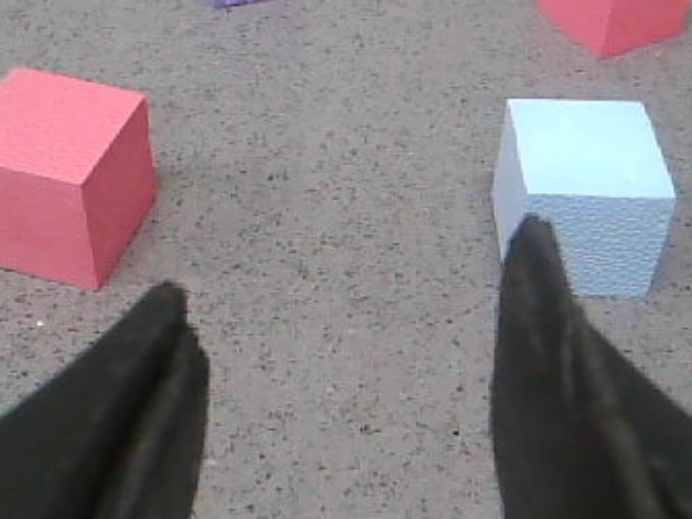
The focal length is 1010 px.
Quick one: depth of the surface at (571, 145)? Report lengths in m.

Estimated at 0.411 m.

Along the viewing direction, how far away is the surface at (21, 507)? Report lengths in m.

0.075 m, roughly.

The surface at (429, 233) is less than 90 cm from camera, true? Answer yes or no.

Yes.

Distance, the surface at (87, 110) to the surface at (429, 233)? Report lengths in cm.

I'd say 15.9 cm.

